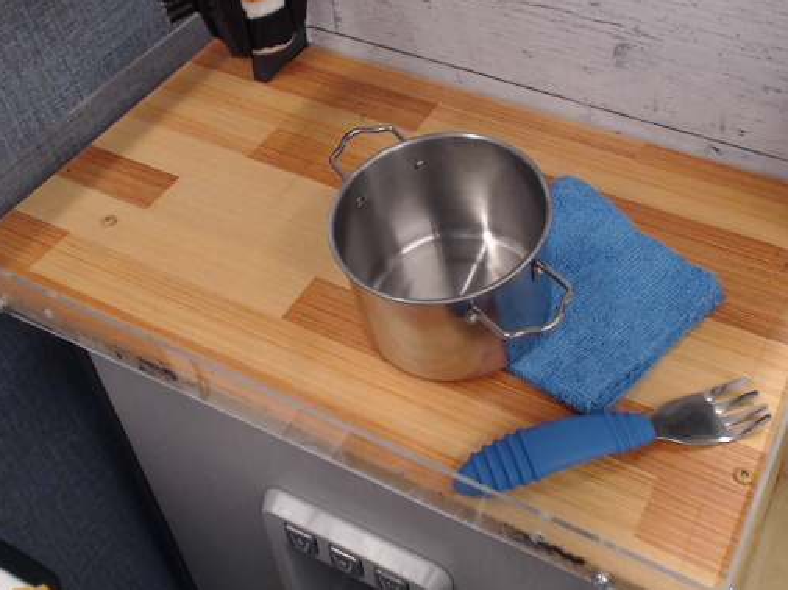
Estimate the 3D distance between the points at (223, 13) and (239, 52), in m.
0.030
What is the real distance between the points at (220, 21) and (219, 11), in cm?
0.6
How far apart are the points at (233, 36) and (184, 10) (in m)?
0.030
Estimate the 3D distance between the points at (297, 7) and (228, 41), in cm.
4.3
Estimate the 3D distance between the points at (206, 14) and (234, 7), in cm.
3.0
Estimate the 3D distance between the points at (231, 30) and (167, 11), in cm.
3.5
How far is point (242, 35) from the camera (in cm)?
49.5
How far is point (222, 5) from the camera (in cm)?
47.1
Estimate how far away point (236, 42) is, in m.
0.495
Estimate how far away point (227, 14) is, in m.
0.477
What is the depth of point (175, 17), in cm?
46.8
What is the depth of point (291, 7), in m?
0.511
